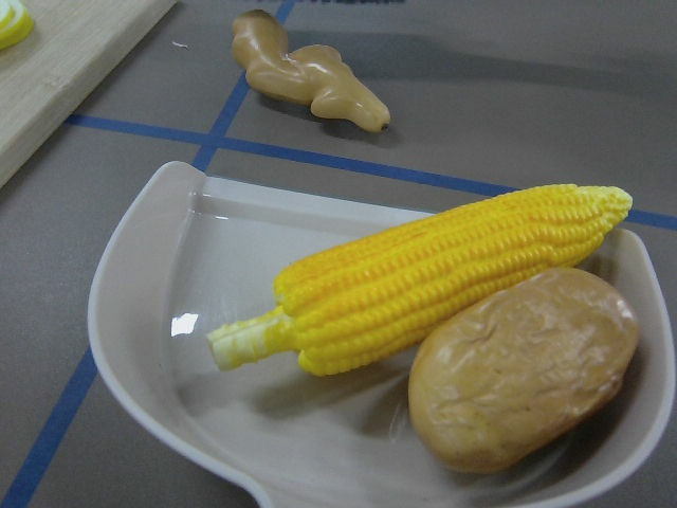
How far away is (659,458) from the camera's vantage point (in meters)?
0.20

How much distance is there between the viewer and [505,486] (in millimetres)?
188

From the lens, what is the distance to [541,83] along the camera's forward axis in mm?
344

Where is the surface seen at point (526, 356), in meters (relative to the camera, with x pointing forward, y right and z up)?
(0.165, 0.063, -0.033)

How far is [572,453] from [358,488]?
86mm

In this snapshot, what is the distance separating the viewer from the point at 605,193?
0.23m

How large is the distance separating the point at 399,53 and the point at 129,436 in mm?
304

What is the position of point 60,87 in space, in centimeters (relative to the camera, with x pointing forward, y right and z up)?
(30.4, -17.2, 10.5)

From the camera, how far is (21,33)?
0.33 meters

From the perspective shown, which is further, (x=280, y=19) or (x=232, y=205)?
(x=280, y=19)

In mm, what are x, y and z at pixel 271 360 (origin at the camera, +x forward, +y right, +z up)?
(218, -30, -46)

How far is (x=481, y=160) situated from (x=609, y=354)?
15.9cm

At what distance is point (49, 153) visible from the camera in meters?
0.29

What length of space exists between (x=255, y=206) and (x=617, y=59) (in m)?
0.29

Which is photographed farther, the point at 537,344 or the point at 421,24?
the point at 421,24

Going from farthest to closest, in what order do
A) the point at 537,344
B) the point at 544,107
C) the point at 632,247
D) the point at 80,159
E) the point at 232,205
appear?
the point at 544,107, the point at 80,159, the point at 232,205, the point at 632,247, the point at 537,344

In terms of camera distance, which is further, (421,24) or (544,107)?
(421,24)

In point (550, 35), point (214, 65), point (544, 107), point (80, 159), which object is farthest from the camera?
point (550, 35)

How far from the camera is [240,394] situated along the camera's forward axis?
209 mm

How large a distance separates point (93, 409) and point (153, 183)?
4.44 inches

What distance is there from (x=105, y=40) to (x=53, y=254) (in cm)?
16.9

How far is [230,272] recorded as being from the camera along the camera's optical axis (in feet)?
0.80

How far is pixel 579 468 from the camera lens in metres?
0.19
